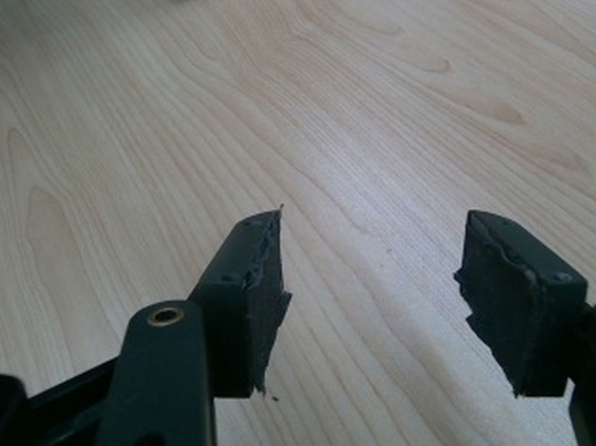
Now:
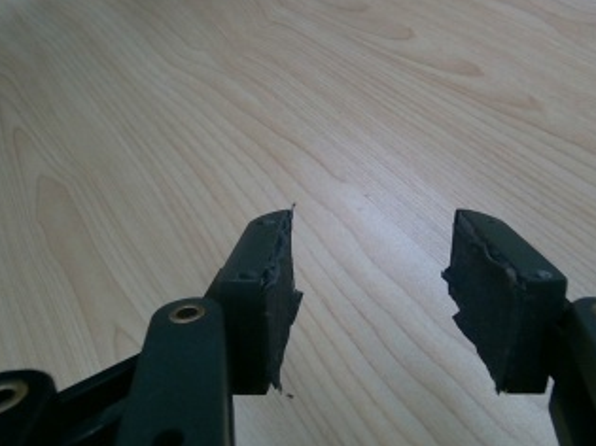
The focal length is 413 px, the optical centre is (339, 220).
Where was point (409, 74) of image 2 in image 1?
[443, 114]
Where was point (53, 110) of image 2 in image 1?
[53, 112]
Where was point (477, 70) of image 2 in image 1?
[518, 118]
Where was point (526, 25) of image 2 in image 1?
[575, 70]
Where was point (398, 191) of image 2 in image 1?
[424, 250]
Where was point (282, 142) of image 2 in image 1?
[299, 178]
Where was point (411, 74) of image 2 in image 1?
[445, 114]
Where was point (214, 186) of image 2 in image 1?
[222, 220]
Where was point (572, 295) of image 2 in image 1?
out of view
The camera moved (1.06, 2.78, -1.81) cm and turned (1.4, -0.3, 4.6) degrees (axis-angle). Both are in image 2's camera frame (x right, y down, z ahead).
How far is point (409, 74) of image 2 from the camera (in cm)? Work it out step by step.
Match in image 1: (443, 114)
Lens distortion: small
With the camera's turn undone = (443, 114) rotated by (-1.4, 0.3, -4.6) degrees = (436, 117)
Parallax in y = 117 - 74 = 43 px
Pixels from centre = 117 - 220 = -103 px
Depth = (focal length × move down - pixels from centre × move ahead) / parallax = (413 × 2.78 - (-103) × (-1.81)) / 43 = (1148.14 - 186.43) / 43 = 961.71 / 43 = 22.4 cm
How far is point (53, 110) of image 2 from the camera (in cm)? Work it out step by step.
Match in image 1: (53, 112)
Lens distortion: small
With the camera's turn undone = (53, 112) rotated by (-1.4, 0.3, -4.6) degrees = (50, 146)
Parallax in y = 146 - 110 = 36 px
Pixels from centre = 146 - 220 = -74 px
Depth = (focal length × move down - pixels from centre × move ahead) / parallax = (413 × 2.78 - (-74) × (-1.81)) / 36 = (1148.14 - 133.94) / 36 = 1014.2 / 36 = 28.2 cm
